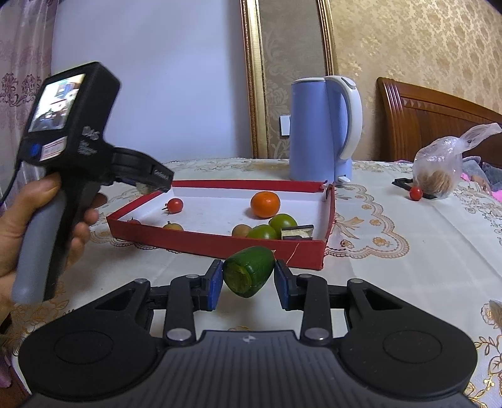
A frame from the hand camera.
Input: After turning the printed photo 180 degrees, which side of the blue kettle located at (326, 108) is the green chunk located at (246, 271) on, left or right?
1: left
2: right
Output: 2
Input: If you crop this photo from the top edge downward, is the tomato located at (265, 203) the last of the two to be cut away, compared with the blue kettle located at (326, 108)?
1: yes
2: no
Output: 1
Input: Suppose each object is pasted where the other one was. Is the blue kettle located at (326, 108) now to the right or left of the green chunk located at (246, 271)?
1: left
2: right
Output: 1
Input: Applying a synthetic depth-of-field filter focused right near the lens, which would lose more detail, the green chunk located at (246, 271) or the tomato located at (265, 203)?
1: the green chunk
2: the tomato
Output: 2
